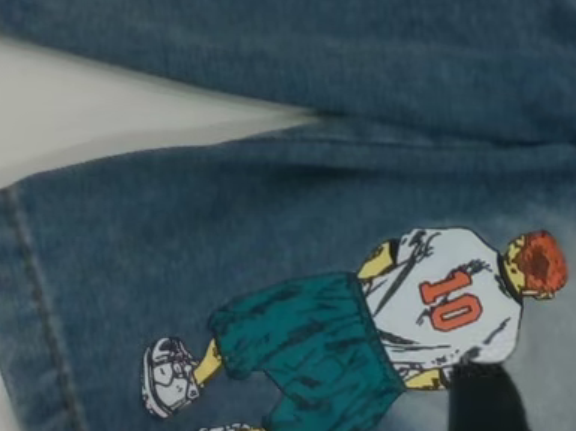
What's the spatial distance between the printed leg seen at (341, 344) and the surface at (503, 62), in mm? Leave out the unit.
114
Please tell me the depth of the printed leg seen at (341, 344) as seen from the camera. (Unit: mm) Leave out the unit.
293
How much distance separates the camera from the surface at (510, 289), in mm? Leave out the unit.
302
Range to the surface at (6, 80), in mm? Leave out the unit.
301
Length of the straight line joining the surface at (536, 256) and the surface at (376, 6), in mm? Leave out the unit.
103
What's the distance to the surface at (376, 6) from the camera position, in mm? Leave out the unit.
320
